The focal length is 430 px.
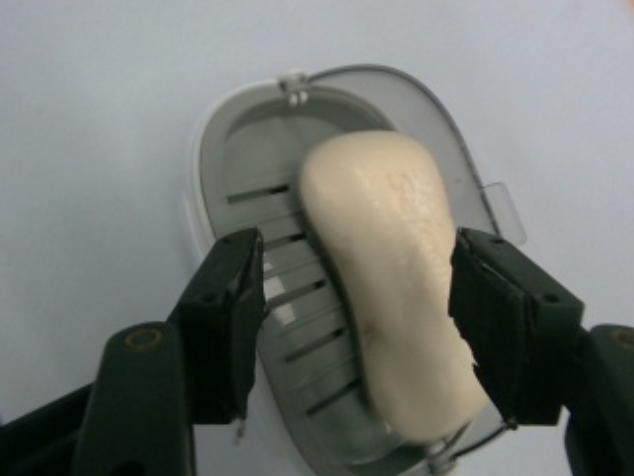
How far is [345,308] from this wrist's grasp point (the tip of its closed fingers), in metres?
0.024

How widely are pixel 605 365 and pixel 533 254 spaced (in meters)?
0.151

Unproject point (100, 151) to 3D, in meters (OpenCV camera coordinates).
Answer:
(-0.086, -0.034, 0.171)

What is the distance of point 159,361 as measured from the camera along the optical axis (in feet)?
0.206

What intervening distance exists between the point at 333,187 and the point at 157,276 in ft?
0.286

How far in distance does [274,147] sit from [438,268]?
6.6 centimetres

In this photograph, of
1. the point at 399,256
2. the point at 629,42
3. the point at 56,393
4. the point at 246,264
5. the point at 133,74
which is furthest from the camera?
the point at 629,42

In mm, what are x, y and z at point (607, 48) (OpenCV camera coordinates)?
(155, -101, 227)

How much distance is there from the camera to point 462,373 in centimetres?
11.4

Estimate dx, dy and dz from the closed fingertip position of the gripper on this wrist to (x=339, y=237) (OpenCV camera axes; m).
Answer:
(-0.004, -0.009, 0.008)

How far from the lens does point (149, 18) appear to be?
182 mm

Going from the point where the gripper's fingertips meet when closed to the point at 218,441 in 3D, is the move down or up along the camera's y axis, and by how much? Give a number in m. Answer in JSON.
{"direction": "down", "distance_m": 0.069}

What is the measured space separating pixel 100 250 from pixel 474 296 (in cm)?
13.9

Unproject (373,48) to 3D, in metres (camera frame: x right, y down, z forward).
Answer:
(0.026, -0.088, 0.199)

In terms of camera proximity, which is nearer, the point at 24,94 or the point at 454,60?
the point at 24,94

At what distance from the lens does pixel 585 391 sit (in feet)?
0.209

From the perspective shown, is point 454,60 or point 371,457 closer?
point 371,457

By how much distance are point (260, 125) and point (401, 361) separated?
87 millimetres

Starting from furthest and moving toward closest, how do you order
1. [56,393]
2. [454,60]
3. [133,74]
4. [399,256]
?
1. [454,60]
2. [133,74]
3. [56,393]
4. [399,256]

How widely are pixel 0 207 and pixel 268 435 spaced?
13.4 cm

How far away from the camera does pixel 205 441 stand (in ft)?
0.532

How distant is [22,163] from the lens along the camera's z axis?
165 mm

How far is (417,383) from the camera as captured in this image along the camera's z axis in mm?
114

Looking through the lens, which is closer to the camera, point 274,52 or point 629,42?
point 274,52

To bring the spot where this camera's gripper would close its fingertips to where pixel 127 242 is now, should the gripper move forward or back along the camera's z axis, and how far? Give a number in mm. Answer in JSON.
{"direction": "forward", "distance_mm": 55}

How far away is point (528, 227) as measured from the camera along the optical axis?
7.88 inches

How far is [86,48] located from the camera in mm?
176
